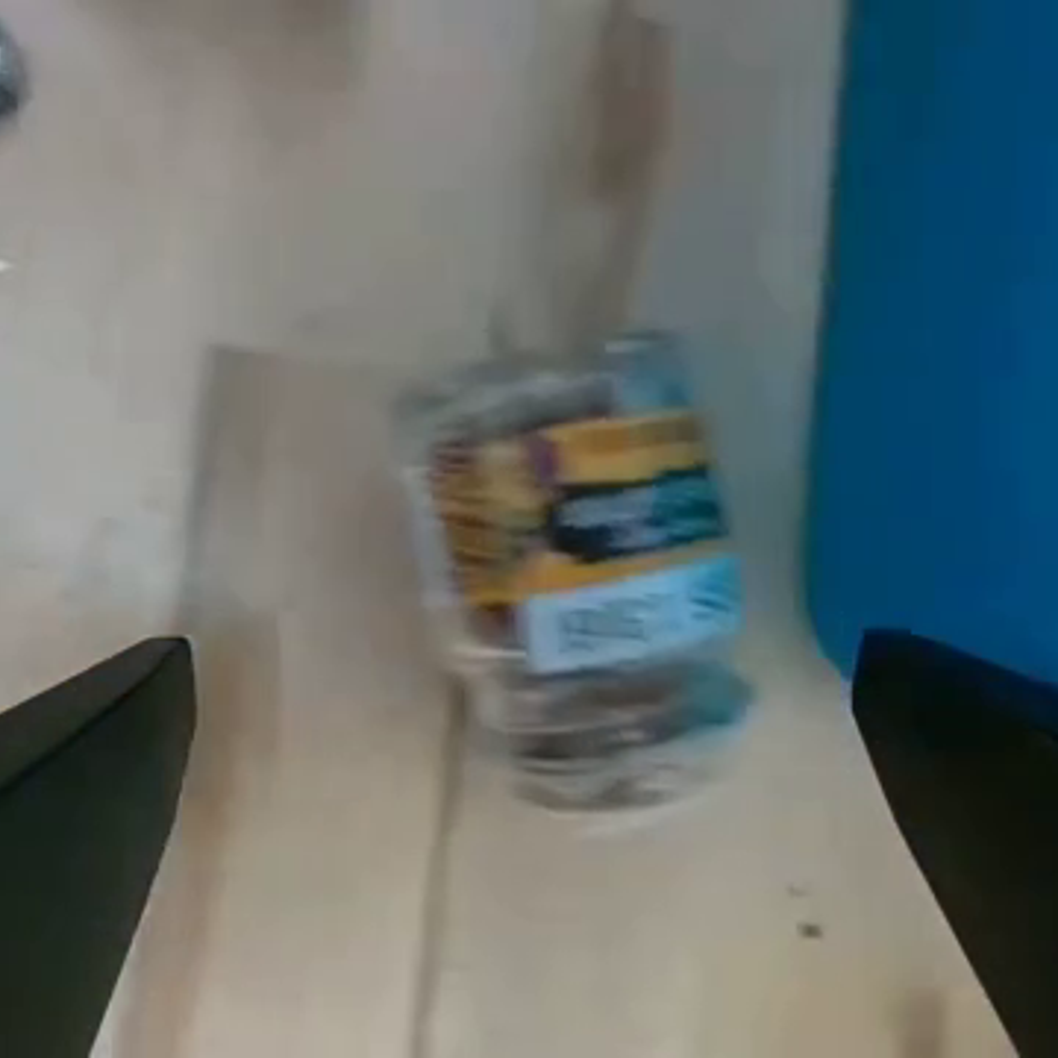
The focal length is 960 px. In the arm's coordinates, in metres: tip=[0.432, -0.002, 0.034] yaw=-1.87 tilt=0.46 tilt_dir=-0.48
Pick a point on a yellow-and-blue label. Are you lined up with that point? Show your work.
Yellow-and-blue label: at (583, 589)
Going straight down, the gripper lands at: (547, 683)
Offset right in the image ≈ 0.004 m
Offset up in the image ≈ 0.011 m
Image right, in the arm's axes = (cos(yaw), sin(yaw)) = (cos(-1.87), sin(-1.87)) = (-0.295, -0.956)
Image up, in the arm's axes = (-sin(yaw), cos(yaw)) = (0.956, -0.295)
Move = offset right × image right + offset up × image up = 0.004 × (-0.295, -0.956) + 0.011 × (0.956, -0.295) = (0.009, -0.007) m
New position = tip + move = (0.432, -0.002) + (0.009, -0.007) = (0.441, -0.009) m
Distance to move = √(0.009² + (-0.007)²) = 0.011 m
Lined up (within 0.02 m)? 0.011 < 0.02, so yes
